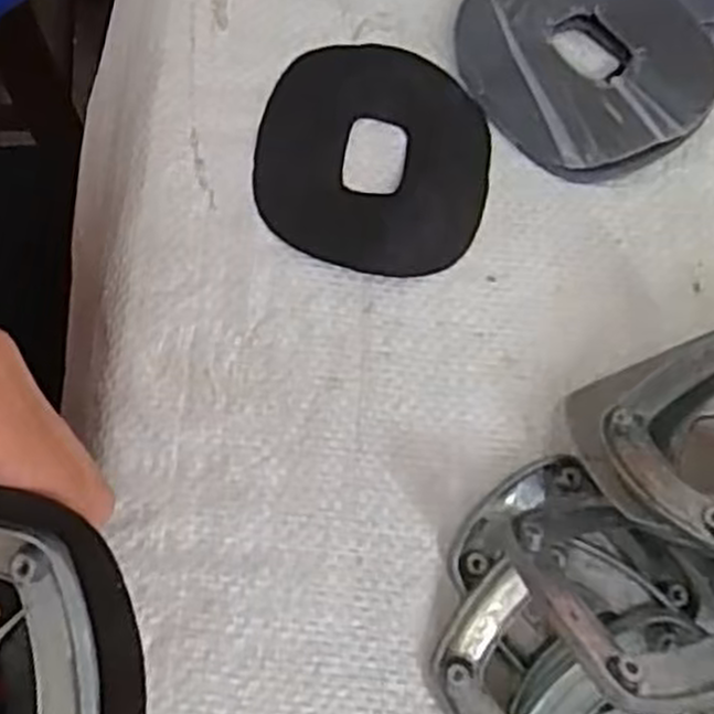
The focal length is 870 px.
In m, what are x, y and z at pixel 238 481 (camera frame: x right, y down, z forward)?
(-0.036, 0.035, 0.259)

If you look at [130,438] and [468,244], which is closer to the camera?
[130,438]

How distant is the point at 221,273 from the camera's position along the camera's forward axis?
27.2cm

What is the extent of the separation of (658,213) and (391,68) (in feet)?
0.333

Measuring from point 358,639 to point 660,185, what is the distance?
0.178 meters

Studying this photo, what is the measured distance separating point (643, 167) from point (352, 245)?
0.347 ft

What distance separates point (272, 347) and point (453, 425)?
2.35 inches

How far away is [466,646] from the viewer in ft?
0.841

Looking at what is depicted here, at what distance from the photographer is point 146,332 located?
26.4cm

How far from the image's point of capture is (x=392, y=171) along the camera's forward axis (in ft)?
0.948

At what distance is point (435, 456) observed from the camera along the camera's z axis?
0.900ft

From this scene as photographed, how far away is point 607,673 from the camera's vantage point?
221 mm

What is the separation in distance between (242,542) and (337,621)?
3.4 cm

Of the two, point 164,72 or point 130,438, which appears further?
point 164,72

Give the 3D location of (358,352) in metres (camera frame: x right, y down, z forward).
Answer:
(-0.001, -0.003, 0.276)

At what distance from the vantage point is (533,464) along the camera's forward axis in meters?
0.276

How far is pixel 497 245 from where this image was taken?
294 millimetres

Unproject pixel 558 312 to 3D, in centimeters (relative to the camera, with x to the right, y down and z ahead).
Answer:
(6.3, -1.6, 29.4)

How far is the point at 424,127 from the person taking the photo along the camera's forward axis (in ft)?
0.965

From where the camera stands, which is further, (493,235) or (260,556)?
(493,235)
